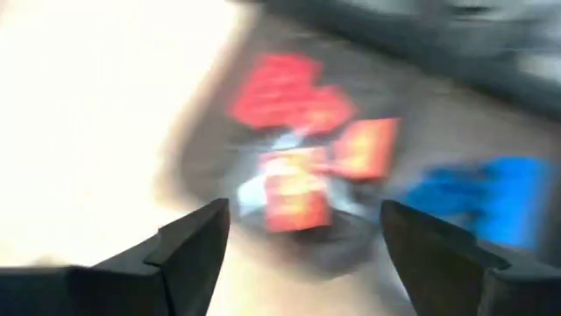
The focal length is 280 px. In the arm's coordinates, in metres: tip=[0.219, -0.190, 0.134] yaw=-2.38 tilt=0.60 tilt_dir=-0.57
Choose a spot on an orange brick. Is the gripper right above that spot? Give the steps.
Orange brick: pixel (296, 197)
Going straight down, the gripper lands at: (320, 216)
Error right in the picture ≈ -0.019 m
Error up in the picture ≈ 0.016 m
Picture right, in the arm's axes = (cos(yaw), sin(yaw)) = (cos(-2.38), sin(-2.38)) = (-0.724, -0.690)
Picture up, in the arm's axes = (-sin(yaw), cos(yaw)) = (0.690, -0.724)
Move = error right × picture right + error up × picture up = -0.019 × (-0.724, -0.690) + 0.016 × (0.690, -0.724) = (0.025, 0.002) m
Target = tip + move = (0.219, -0.190) + (0.025, 0.002) = (0.244, -0.188) m
Distance to move = √(0.025² + 0.002²) = 0.025 m
Lined up (within 0.02 m)? 0.025 ≥ 0.02, so no
